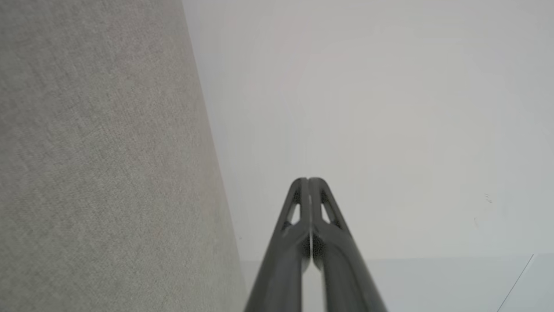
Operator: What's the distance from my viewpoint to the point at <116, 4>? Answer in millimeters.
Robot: Approx. 223 mm.
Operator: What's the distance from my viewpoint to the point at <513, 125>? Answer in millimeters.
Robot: Approx. 522 mm.
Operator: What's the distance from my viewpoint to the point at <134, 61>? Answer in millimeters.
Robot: Approx. 241 mm.
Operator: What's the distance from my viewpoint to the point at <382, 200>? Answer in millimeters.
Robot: Approx. 690 mm.
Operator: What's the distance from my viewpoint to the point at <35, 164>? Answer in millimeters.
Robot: Approx. 157 mm.
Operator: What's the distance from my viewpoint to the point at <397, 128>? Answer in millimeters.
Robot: Approx. 578 mm.
